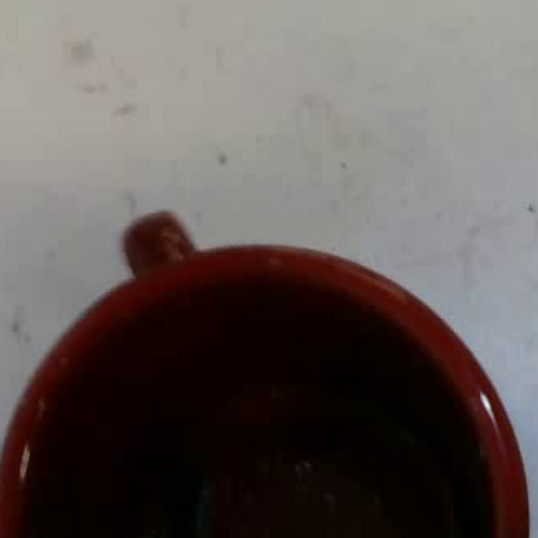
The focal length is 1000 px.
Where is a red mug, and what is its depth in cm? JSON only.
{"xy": [344, 429], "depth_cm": 26.3}
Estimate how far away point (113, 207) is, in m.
0.301
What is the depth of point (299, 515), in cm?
26.2
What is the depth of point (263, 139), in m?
0.297
